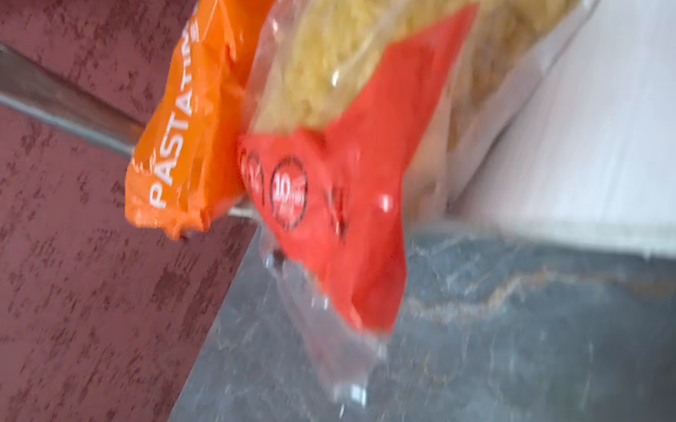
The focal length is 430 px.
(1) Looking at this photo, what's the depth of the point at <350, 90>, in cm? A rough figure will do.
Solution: ~13 centimeters.
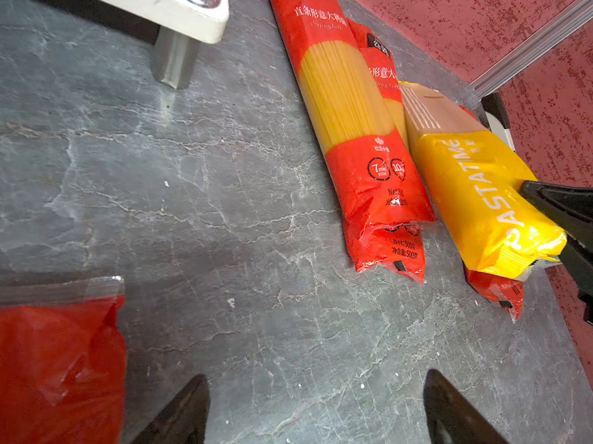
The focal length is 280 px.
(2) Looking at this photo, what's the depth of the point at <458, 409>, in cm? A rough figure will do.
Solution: ~7 centimeters.
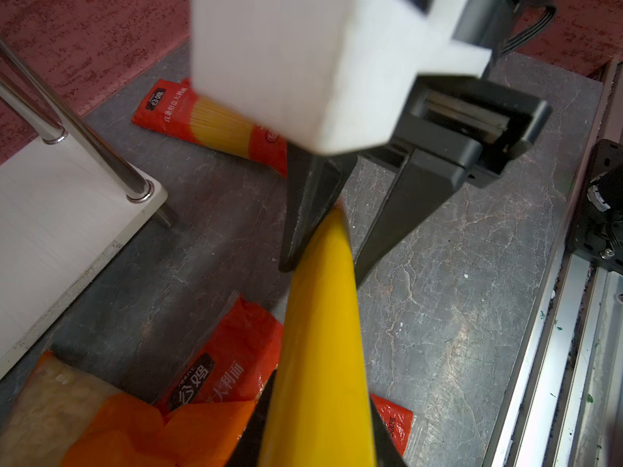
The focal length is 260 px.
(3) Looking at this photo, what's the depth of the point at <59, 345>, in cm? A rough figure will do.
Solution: ~30 centimeters.
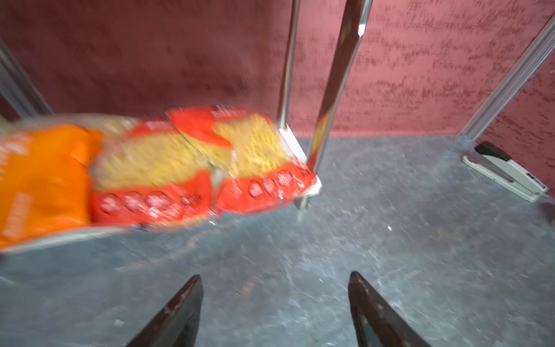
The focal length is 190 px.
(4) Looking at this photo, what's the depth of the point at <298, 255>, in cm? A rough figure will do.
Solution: ~31 centimeters.
